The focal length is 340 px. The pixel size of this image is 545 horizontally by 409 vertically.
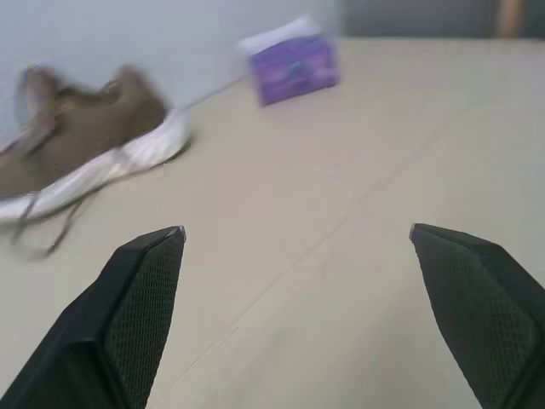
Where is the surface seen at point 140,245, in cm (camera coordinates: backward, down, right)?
(-7.9, 0.9, -3.1)

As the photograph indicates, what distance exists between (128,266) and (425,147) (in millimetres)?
325

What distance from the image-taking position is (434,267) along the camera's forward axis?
3.53 inches

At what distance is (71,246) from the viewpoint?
35.2 cm

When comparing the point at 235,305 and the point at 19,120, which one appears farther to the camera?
the point at 19,120

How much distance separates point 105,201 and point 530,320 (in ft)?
1.428

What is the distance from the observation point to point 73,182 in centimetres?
42.2

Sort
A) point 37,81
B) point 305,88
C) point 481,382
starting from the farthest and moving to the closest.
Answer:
point 305,88 > point 37,81 > point 481,382

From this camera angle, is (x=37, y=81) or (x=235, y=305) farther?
(x=37, y=81)

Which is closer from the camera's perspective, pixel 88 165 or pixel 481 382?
pixel 481 382

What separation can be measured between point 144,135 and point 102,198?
0.324 ft

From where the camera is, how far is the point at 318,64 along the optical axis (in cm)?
51.4

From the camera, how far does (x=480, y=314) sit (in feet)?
0.230

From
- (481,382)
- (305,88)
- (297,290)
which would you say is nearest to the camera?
(481,382)

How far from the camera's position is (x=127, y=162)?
1.476 feet

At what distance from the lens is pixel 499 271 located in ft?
0.221

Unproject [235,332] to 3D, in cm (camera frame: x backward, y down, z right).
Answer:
(-21.2, 8.0, -2.4)

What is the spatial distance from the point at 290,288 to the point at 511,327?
0.175 metres

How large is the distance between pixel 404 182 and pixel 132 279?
0.891 feet

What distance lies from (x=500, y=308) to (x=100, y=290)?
7.8 centimetres

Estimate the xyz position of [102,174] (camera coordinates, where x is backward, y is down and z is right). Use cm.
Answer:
(-44.0, -4.2, -22.5)

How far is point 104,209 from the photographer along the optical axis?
39.7 cm

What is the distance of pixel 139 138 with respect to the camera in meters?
0.448
